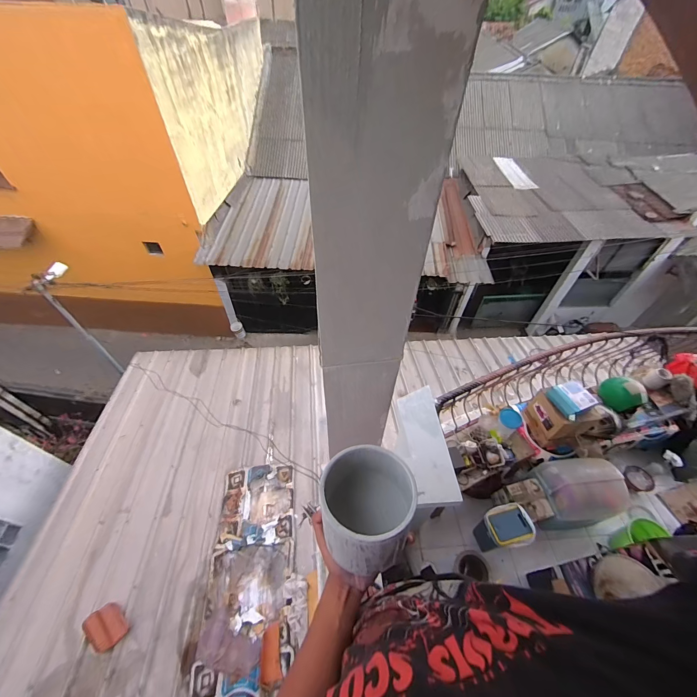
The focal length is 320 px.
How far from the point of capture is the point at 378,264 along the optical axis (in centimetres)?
40.2

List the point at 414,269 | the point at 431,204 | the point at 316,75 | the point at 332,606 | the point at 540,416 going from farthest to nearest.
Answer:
1. the point at 540,416
2. the point at 332,606
3. the point at 414,269
4. the point at 431,204
5. the point at 316,75

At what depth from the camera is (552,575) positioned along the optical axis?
1934 mm

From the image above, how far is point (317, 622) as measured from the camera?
17.00 inches

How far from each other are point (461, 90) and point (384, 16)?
8.0 centimetres

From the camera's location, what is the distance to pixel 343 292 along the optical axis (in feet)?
1.408

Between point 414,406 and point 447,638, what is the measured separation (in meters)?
1.569

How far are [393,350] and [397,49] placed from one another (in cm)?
37.7

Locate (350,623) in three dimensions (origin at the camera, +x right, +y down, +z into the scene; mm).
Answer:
(2, 376, 434)

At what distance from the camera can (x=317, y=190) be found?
0.317 metres

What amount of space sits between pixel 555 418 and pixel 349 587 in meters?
2.278

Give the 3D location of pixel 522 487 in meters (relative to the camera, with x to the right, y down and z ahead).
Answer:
(1.248, 1.001, 2.281)

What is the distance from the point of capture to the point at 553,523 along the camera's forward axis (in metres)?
2.277

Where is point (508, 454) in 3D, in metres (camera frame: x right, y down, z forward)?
(1.114, 0.738, 2.204)

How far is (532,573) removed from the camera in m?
2.063

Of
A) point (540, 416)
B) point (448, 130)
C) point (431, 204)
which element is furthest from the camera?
point (540, 416)

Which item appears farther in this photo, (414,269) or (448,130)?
(414,269)

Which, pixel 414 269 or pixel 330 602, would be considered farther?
pixel 330 602

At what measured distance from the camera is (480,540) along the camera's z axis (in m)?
2.360

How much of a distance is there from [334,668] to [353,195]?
56.3cm

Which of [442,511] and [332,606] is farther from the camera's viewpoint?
[442,511]

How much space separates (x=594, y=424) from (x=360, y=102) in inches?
109.88

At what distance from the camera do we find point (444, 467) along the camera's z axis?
1612 millimetres
